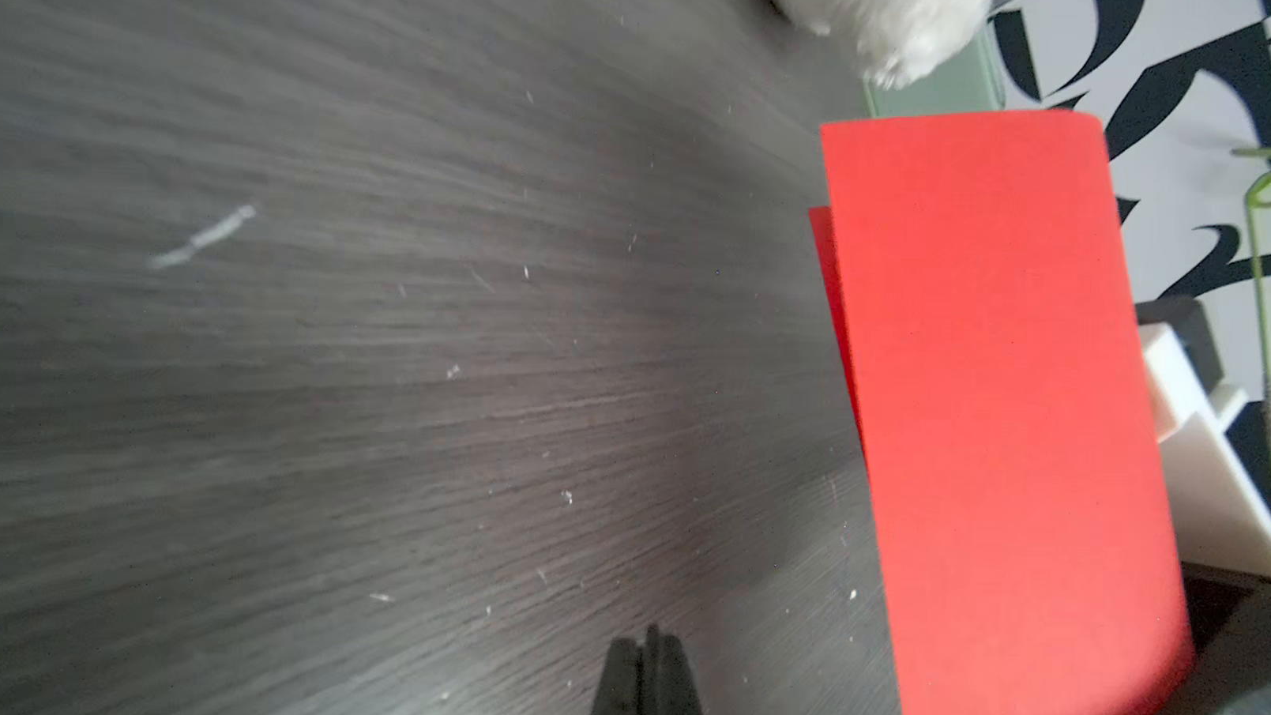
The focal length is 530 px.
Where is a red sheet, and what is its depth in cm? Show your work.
Position in the image: (978, 280)
Edges: (873, 510), (1159, 463)
Apparent span = √((1159 - 873)² + (510 - 463)²) = 290 px
Actual span ≈ 6.8 cm
Distance = focal length · actual span / apparent span = 530 · 6.8 / 290 = 12.4 cm
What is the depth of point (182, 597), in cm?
10.2
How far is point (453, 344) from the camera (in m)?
0.152
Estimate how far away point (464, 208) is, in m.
0.162
